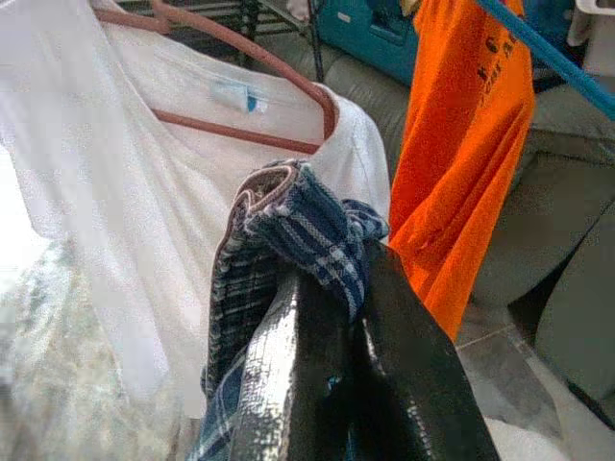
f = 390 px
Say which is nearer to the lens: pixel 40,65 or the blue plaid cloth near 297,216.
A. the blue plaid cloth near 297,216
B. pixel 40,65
A
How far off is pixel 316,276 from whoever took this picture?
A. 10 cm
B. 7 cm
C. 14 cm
B
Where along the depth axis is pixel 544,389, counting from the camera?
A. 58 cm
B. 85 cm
B
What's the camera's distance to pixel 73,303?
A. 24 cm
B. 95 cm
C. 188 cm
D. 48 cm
B
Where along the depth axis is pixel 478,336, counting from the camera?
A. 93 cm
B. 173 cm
A
